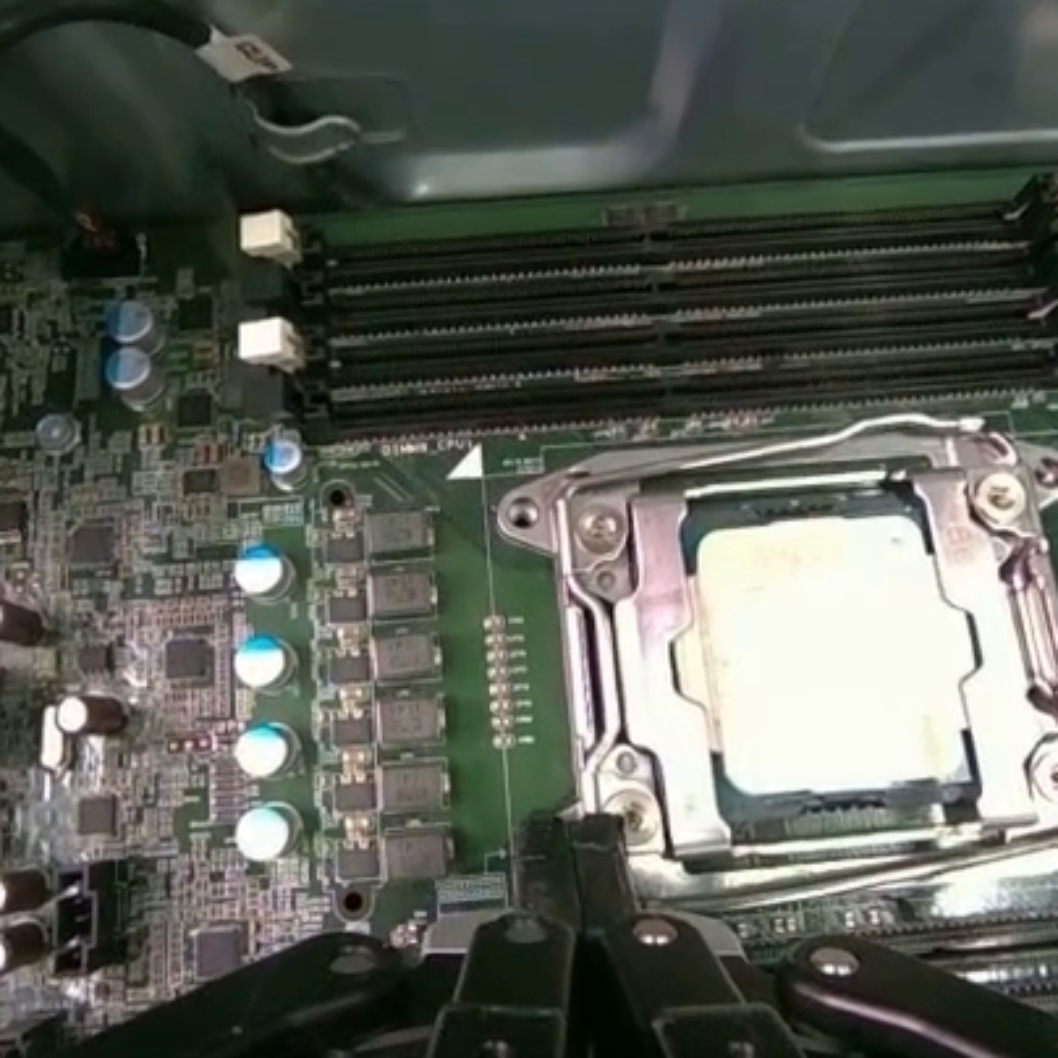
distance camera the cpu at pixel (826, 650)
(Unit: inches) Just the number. 6.7
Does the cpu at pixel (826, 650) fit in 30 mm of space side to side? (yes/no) no
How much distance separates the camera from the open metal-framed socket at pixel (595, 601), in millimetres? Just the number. 175
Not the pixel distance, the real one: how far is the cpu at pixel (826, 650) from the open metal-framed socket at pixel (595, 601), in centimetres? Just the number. 3.8
